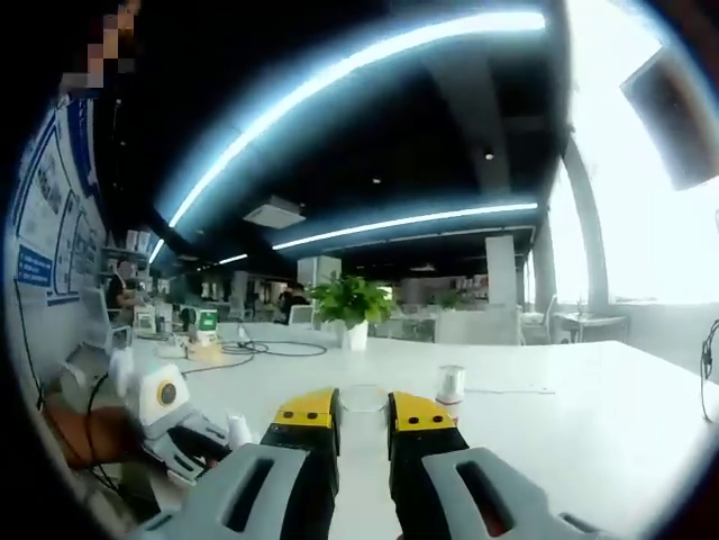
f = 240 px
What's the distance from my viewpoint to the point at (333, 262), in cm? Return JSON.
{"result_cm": 543.6}

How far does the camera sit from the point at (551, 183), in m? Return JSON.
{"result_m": 2.593}

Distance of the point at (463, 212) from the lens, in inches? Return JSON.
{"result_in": 140.3}

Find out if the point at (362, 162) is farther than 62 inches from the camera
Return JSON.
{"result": true}

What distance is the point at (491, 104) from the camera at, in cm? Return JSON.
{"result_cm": 154.9}

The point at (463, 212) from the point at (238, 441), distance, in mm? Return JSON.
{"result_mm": 3984}

